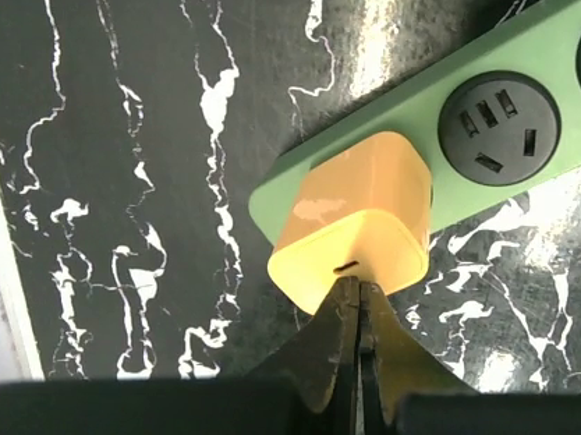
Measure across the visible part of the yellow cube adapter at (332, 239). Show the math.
True span ≈ 5.3 cm
Edge pixels: (269, 271), (431, 190)
Apparent span = √((431 − 269)² + (271 − 190)²) = 181 px
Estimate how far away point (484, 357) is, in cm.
24.9
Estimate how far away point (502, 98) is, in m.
0.158
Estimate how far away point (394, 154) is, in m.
0.158
